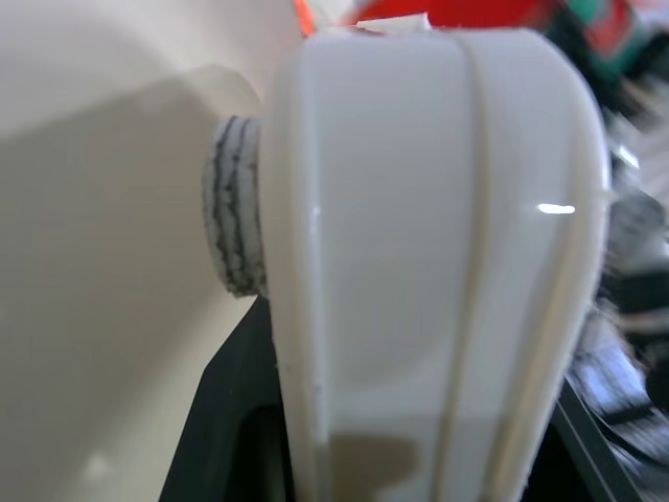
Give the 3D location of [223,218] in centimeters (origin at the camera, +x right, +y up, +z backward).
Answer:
(-1.6, 0.5, -6.1)

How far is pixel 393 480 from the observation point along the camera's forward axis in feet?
0.200

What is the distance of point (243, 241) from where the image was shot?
61 millimetres

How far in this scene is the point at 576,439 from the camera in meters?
0.061

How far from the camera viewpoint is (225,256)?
2.42 inches

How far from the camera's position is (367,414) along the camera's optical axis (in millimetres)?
59

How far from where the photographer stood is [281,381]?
0.058 meters

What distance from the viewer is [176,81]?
0.172 meters

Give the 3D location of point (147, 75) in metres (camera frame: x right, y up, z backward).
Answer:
(-0.072, 0.069, -0.159)

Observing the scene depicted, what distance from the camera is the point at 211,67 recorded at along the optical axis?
0.641ft

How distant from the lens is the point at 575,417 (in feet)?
0.208
